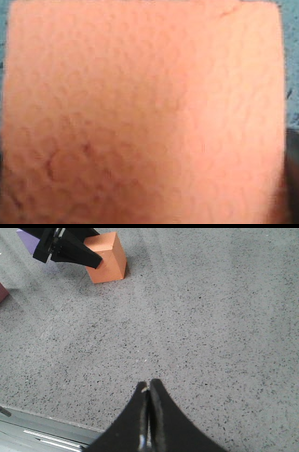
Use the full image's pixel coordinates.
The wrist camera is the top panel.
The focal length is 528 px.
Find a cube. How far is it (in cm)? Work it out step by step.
Location: (144, 143)
Edges: (1, 149), (284, 149)
Size in the image = 284 - 1 = 283 px
Physical size ≈ 5.5 cm
Distance = focal length × physical size / size in the image = 528 × 5.5 / 283 = 10.3 cm
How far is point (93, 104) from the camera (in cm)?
10.6
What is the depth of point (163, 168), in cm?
10.2
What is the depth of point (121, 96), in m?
0.11
